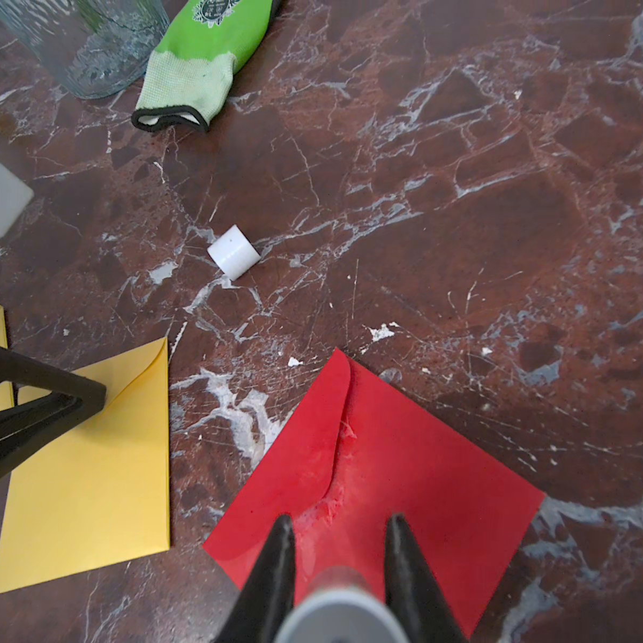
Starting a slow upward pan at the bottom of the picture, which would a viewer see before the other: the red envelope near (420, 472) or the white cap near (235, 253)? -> the red envelope
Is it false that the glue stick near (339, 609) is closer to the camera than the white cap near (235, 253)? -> no
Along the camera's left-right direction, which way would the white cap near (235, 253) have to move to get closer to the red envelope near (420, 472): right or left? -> right
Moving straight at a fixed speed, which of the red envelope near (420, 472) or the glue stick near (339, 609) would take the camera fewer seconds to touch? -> the glue stick
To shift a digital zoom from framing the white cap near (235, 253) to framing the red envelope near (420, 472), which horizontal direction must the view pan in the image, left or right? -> right
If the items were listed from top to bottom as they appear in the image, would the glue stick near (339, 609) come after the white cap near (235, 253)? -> yes
